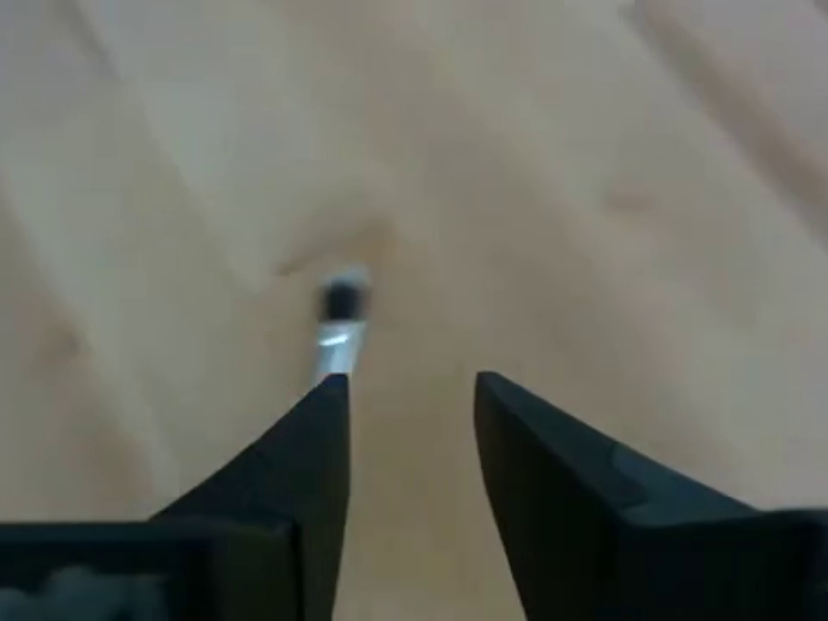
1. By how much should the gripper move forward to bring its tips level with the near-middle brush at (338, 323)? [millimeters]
~44 mm
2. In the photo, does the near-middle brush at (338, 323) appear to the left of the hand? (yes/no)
Yes
